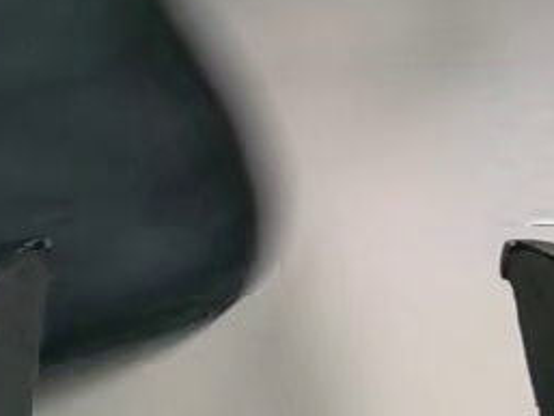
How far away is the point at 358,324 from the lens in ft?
0.56

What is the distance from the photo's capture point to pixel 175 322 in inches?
6.33

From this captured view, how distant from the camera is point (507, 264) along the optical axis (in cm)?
11.4

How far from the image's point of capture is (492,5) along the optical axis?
0.809 ft

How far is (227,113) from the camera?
198 millimetres

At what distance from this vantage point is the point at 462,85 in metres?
0.22

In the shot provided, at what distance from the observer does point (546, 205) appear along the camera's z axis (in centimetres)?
20.1

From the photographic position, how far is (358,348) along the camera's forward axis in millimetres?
166
